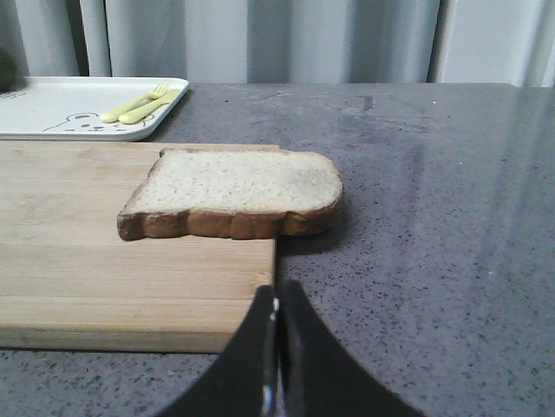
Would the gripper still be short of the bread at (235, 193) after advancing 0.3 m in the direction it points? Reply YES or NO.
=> NO
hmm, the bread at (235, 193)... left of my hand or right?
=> left
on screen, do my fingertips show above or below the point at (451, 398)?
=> above
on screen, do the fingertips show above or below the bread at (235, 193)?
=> below
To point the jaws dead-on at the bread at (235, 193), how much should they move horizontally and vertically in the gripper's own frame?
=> 0.030 m to the left, then 0.024 m down
